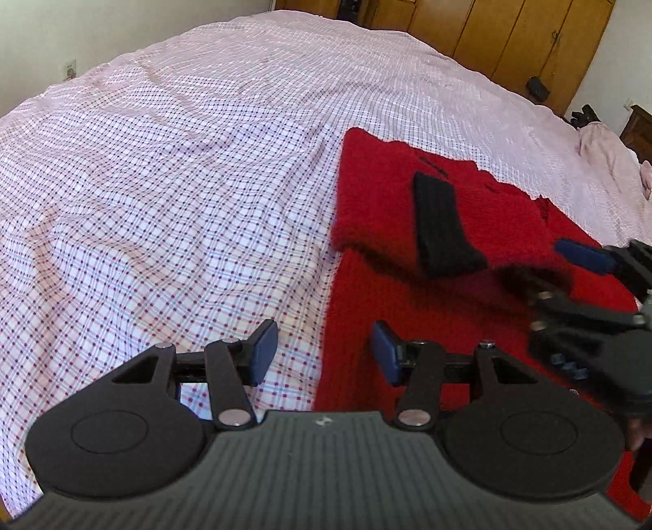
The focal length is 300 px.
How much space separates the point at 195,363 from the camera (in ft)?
0.297

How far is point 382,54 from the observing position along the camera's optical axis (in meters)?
0.723

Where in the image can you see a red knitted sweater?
(481,220)

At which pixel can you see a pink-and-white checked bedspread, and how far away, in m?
(171, 195), 0.225 m

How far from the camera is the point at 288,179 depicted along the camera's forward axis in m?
0.264

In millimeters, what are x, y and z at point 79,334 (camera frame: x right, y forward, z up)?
(-154, 140, -48)

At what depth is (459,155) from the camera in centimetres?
39.7

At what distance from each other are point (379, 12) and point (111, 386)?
3.076 m

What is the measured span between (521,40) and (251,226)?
2821mm

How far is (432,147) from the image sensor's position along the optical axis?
0.388m

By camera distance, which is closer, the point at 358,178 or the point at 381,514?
the point at 381,514

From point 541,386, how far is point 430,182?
25.6cm

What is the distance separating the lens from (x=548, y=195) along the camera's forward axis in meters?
0.415

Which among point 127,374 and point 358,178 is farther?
point 358,178

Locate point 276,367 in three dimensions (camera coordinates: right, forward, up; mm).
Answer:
(-28, 163, -62)

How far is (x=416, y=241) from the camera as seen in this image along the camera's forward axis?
237 mm

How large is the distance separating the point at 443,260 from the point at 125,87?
1.511ft

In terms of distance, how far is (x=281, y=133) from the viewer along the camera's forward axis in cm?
30.4

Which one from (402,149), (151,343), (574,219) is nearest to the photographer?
(151,343)
